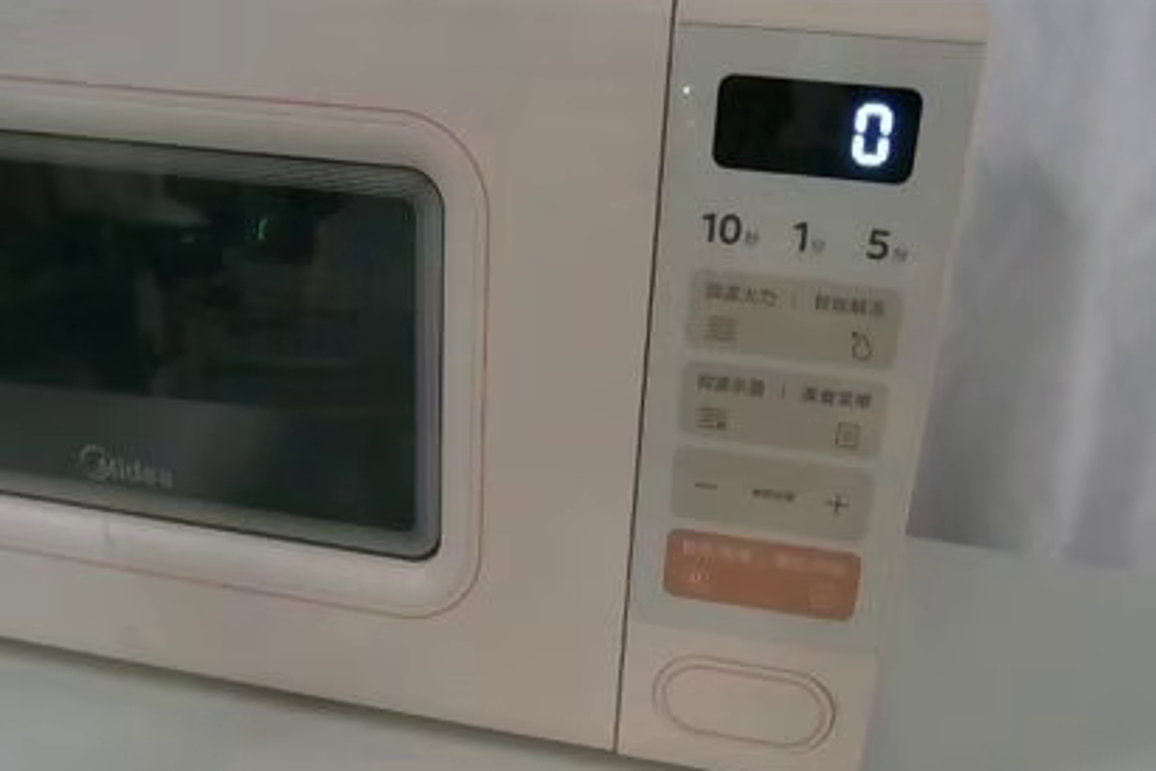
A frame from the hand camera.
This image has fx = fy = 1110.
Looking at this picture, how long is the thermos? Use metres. thermos not found
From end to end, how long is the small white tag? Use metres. not found
